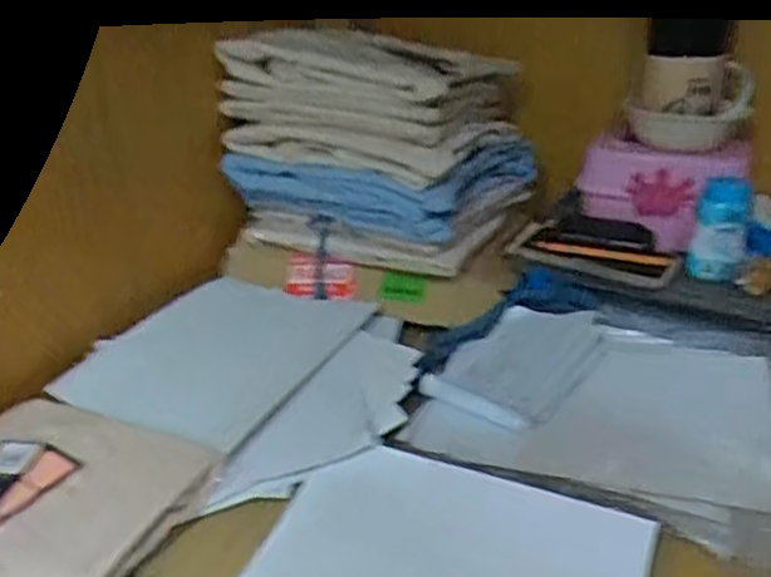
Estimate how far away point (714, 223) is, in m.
0.777
